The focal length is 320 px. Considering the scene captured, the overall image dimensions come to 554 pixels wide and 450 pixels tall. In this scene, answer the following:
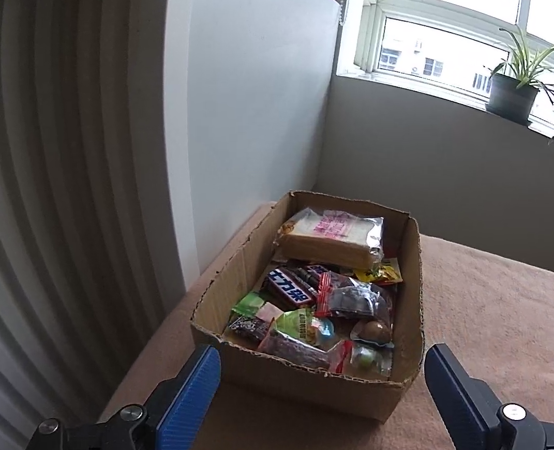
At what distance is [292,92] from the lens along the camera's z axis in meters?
0.549

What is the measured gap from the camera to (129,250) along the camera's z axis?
0.340 m

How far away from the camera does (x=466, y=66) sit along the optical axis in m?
1.233

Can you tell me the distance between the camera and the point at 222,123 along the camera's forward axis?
0.350 metres

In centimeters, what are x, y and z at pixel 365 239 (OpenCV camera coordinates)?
(9.5, 1.5, 33.4)

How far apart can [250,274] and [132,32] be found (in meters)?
0.264

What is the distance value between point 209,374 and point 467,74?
1.695 meters

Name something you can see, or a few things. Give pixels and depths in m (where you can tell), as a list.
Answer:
- bagged bread loaf (331, 235): 0.342 m
- dark bag (355, 302): 0.277 m
- shallow cardboard box (401, 281): 0.323 m
- ribbed radiator (18, 178)
- chocolate bar (290, 287): 0.313 m
- potted plant (515, 90): 0.609 m

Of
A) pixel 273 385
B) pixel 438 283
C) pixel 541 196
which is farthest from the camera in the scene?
pixel 541 196

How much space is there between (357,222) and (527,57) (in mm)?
748

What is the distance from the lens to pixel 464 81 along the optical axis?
4.166ft

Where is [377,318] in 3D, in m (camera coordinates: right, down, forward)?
(0.092, 0.086, 0.274)

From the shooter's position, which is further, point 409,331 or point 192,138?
point 192,138

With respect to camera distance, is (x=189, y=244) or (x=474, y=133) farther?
(x=474, y=133)

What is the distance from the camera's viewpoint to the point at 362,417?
0.210 metres

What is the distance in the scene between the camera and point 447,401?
7.4cm

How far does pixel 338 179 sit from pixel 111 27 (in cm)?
77.6

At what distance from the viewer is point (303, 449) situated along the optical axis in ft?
0.620
